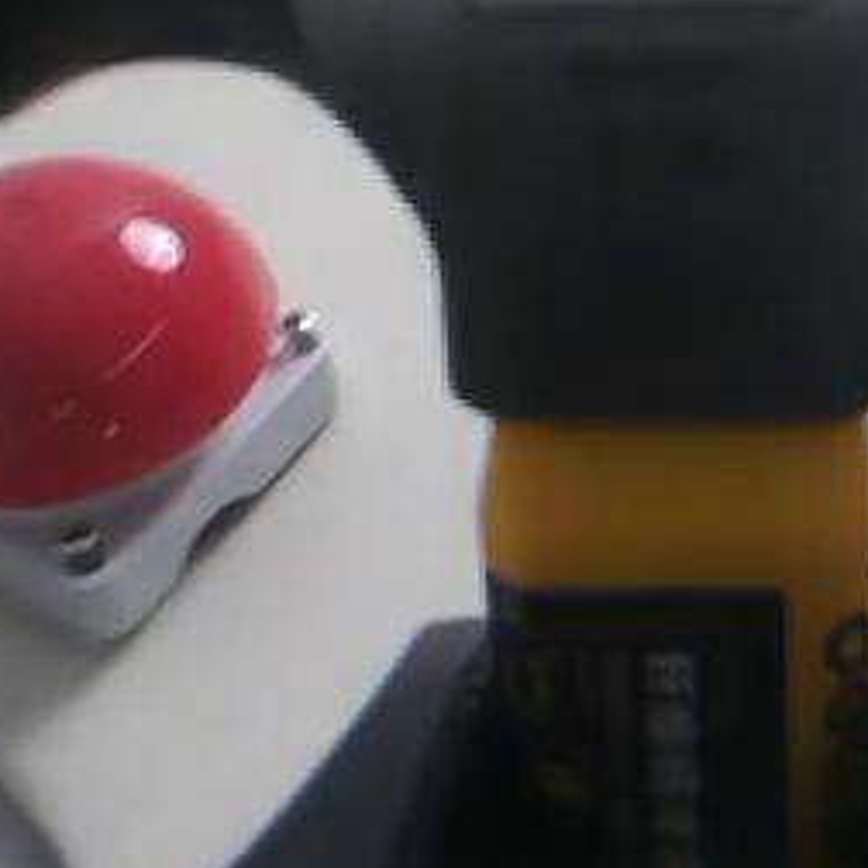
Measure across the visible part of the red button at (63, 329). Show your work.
Actual size ≈ 7.4 cm
Endpoints: (63, 160), (63, 504)
Size in pixels = 504 − 160 = 344 px
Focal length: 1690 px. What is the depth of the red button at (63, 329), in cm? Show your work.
Distance from the camera = focal length × actual size / size in pixels = 1690 × 7.4 / 344 = 36.4 cm
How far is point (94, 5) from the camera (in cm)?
8.6
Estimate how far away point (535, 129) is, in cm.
8.2
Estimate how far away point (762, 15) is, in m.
0.079
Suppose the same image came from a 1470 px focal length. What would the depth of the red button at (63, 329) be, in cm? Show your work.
Distance from the camera = focal length × actual size / size in pixels = 1470 × 7.4 / 344 = 31.6 cm
